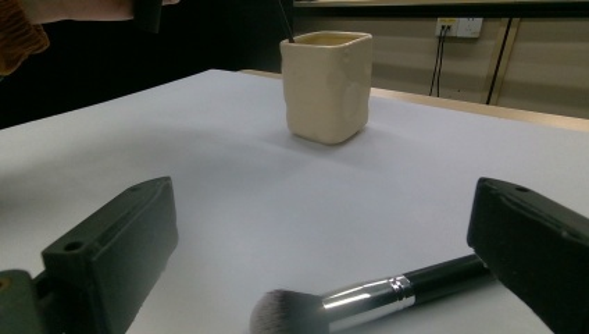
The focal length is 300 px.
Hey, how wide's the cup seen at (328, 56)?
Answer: about 9.6cm
